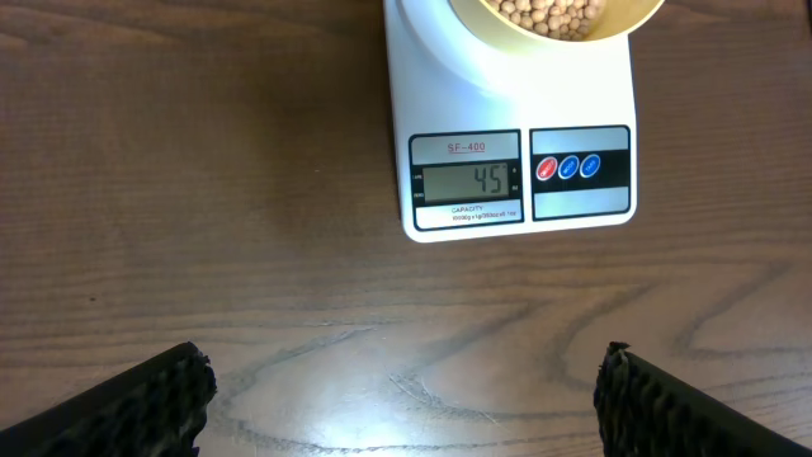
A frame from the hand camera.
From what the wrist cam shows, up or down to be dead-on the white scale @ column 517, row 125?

up

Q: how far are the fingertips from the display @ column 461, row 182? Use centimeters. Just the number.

16.1

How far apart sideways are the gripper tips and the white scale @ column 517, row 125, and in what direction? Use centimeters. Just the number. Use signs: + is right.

6.4

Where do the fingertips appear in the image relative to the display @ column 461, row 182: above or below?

below

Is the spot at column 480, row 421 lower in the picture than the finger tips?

yes

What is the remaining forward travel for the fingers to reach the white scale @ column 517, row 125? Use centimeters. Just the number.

17.5

